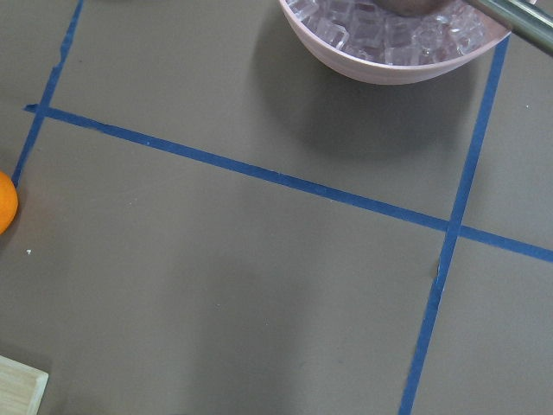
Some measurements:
Give the depth of point column 259, row 269 relative to the camera. (Unit: cm) Answer: ~35.8 centimetres.
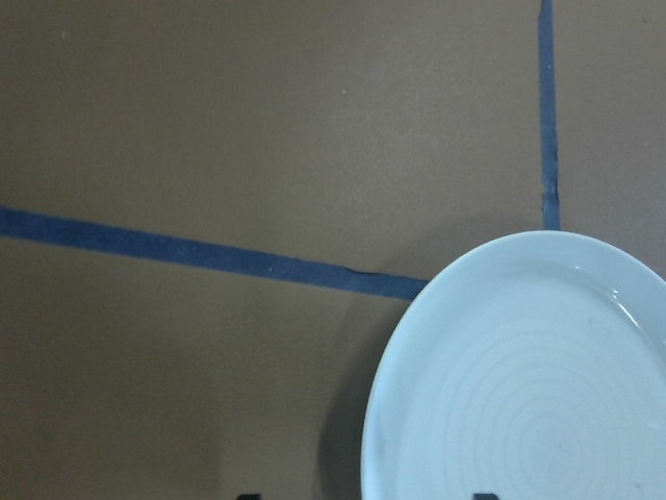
Give the depth of point column 431, row 39 relative to the camera. (Unit: cm) Answer: ~23.9 centimetres.
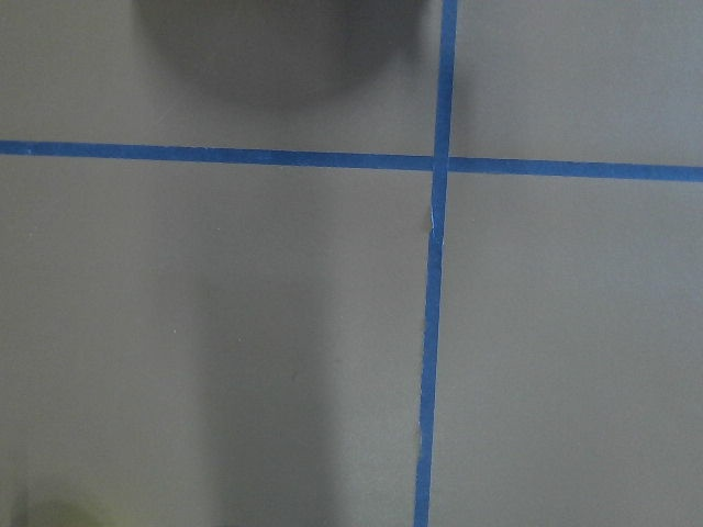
Give the depth of point column 69, row 233 relative to the camera. (Unit: cm) Answer: ~35.7 centimetres.
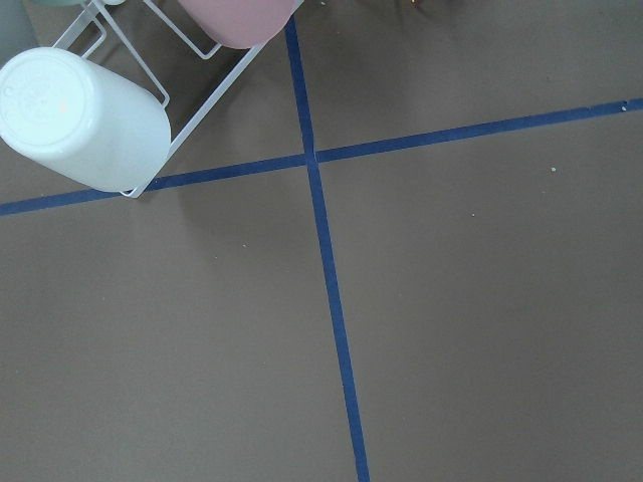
Give the depth of point column 272, row 235 relative to the camera. (Unit: cm) Answer: ~39.7 centimetres.
